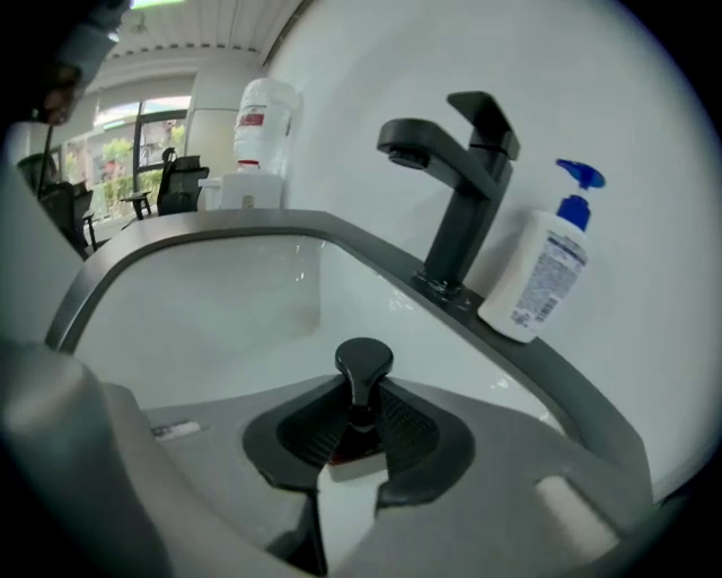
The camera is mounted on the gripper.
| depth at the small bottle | 10.2 centimeters |
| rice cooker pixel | not in view |
